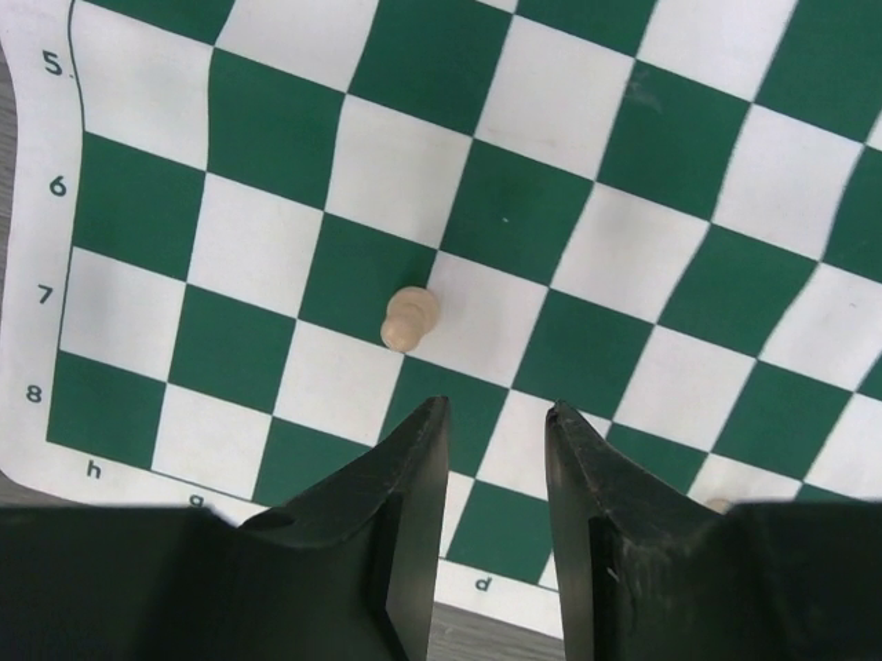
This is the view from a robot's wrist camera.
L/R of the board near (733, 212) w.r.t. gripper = right
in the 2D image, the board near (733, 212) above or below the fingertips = above
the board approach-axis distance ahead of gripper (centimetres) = 6
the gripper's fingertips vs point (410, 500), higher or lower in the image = higher
